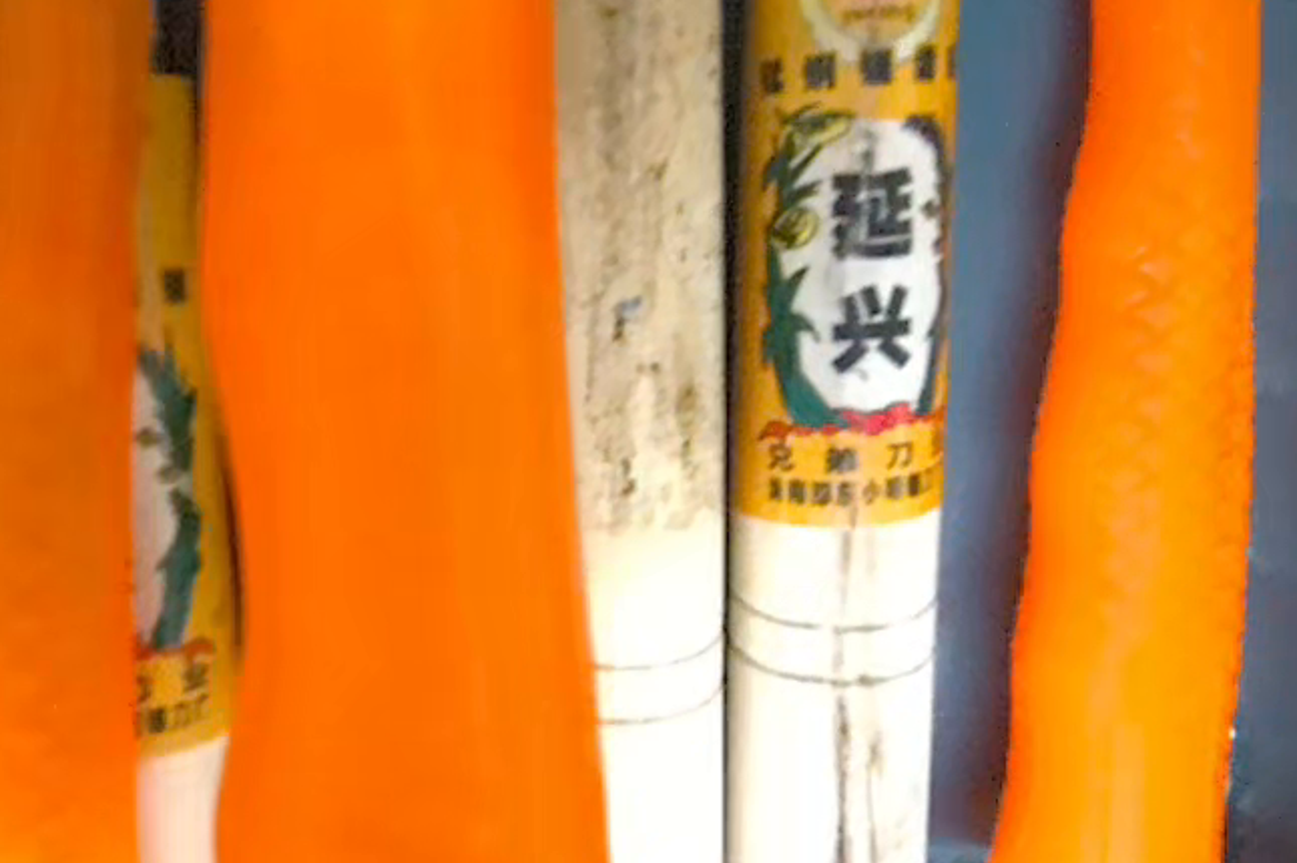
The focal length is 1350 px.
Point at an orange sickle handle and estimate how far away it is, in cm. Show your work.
Pixel: (1143, 460)
Endpoints: (1060, 266), (1252, 289)
Size in pixels = √((1252 − 1060)² + (289 − 266)²) = 193 px
Real size ≈ 2.1 cm
Depth = focal length × real size ÷ size in pixels = 1350 × 2.1 ÷ 193 = 14.7 cm
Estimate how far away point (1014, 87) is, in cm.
16.0
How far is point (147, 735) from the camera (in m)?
0.14
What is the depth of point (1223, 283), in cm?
15.7
